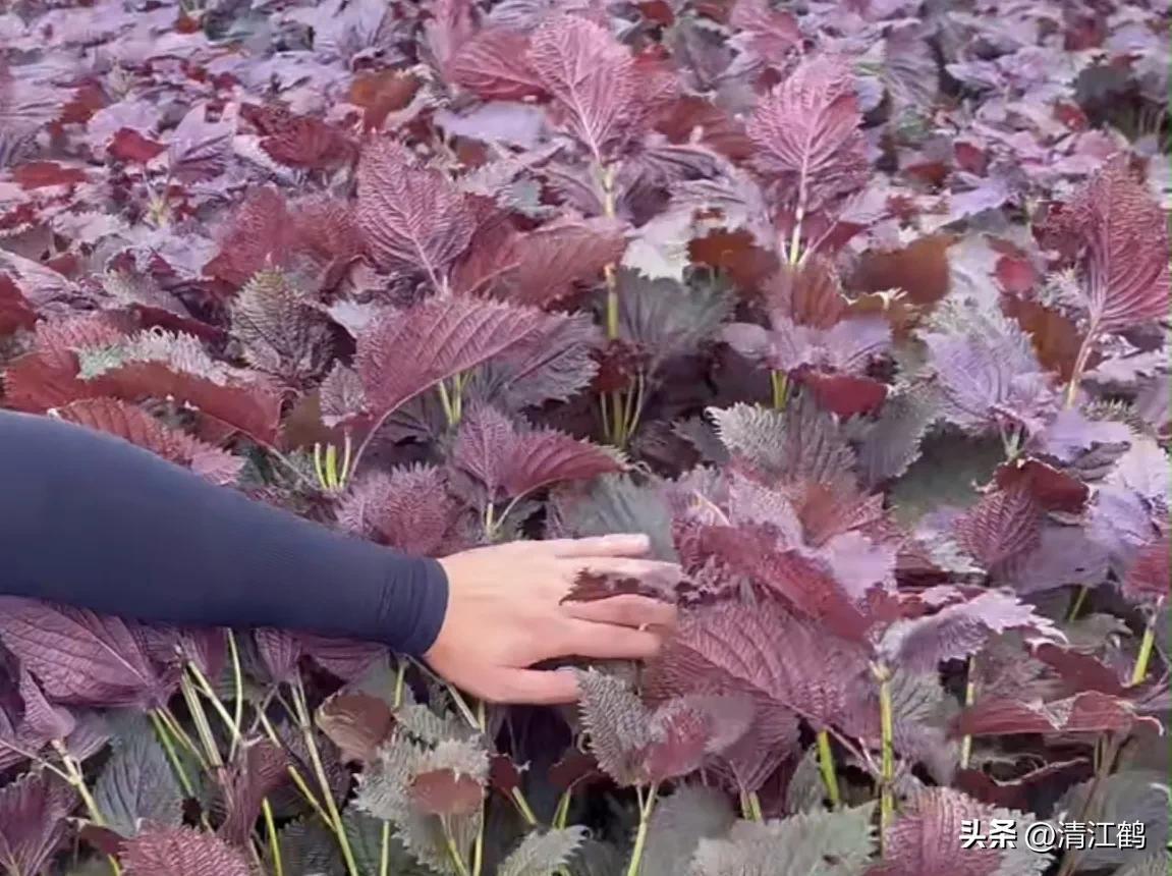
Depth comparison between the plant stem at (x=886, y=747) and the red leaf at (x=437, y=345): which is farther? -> The red leaf is the farther one.
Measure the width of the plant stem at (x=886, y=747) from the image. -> About 0.3 in, judging by the image.
